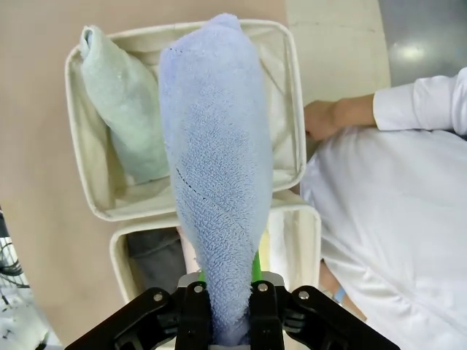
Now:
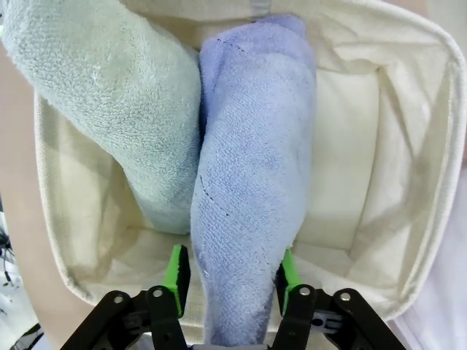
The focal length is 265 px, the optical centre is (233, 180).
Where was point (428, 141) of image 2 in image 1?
[286, 82]
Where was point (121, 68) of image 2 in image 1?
[125, 74]
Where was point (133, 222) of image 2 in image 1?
[119, 183]
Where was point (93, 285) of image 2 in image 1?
[110, 211]
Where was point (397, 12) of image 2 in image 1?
[246, 21]
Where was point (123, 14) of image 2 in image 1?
[118, 49]
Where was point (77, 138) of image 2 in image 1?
[89, 121]
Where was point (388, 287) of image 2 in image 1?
[289, 169]
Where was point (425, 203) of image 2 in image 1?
[293, 115]
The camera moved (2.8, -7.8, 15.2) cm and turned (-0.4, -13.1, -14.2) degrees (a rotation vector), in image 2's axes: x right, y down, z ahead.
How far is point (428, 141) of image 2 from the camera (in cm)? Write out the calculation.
Match in image 1: (286, 82)
Lens distortion: too large to triangulate
Depth by eye ≈ 17.0 cm
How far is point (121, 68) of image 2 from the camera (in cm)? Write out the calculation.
Match in image 1: (125, 74)
Lens distortion: too large to triangulate
Depth by eye ≈ 10.7 cm
